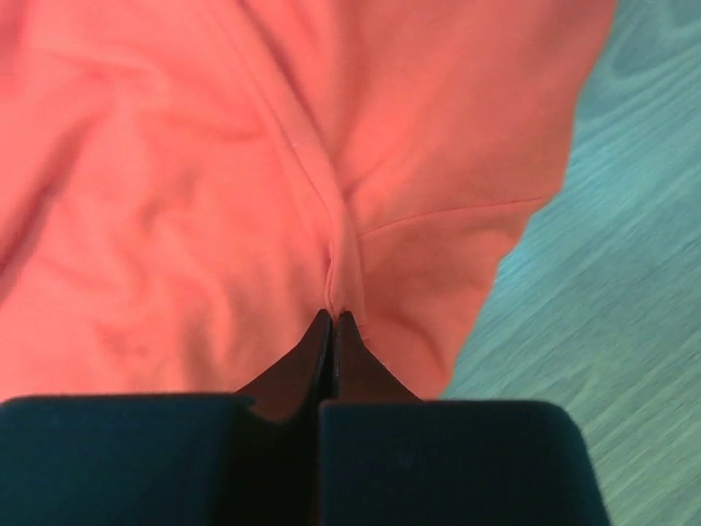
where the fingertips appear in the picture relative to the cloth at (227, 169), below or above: Below
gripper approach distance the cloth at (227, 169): 4.5 centimeters
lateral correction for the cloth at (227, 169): Left by 4.0 centimeters
